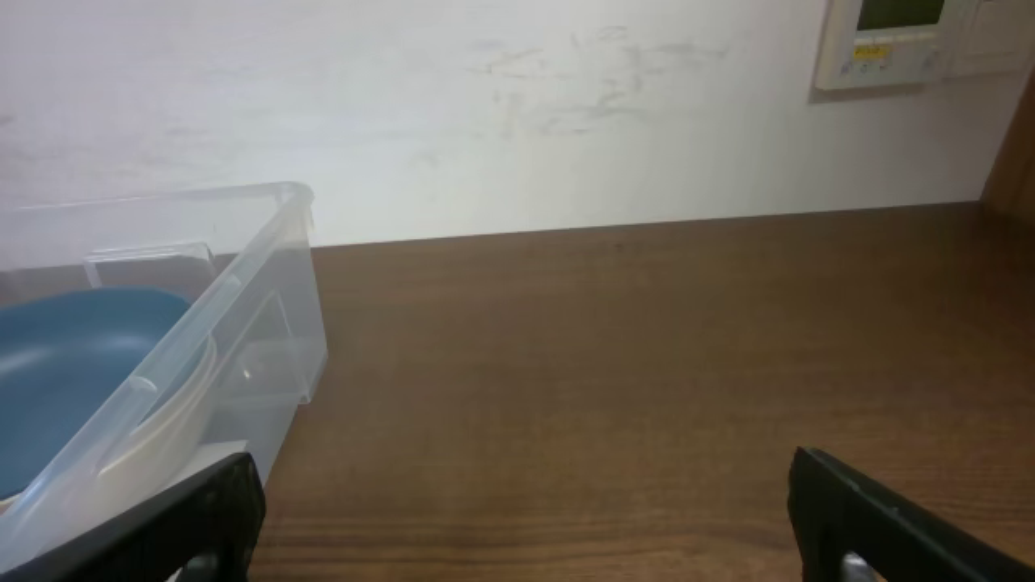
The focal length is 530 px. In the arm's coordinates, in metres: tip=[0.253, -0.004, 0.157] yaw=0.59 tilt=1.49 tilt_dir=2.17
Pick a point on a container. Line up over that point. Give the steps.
Container: at (211, 244)
Going straight down, the gripper lands: below the picture
Gap right in the picture ~ -0.237 m
Gap up in the picture ~ 0.295 m
Picture right, in the arm's axes = (cos(yaw), sin(yaw)) = (cos(0.59), sin(0.59)) = (0.831, 0.556)
Picture up, in the arm's axes = (-sin(yaw), cos(yaw)) = (-0.556, 0.831)
Move = gap right * picture right + gap up * picture up = -0.237 * (0.831, 0.556) + 0.295 * (-0.556, 0.831) = (-0.361, 0.113) m
New position = tip + move = (0.253, -0.004) + (-0.361, 0.113) = (-0.108, 0.109) m
Distance to move = sqrt((-0.361)**2 + 0.113**2) = 0.378 m
Lined up before the move (within 0.02 m)? 0.378 >= 0.02, so no
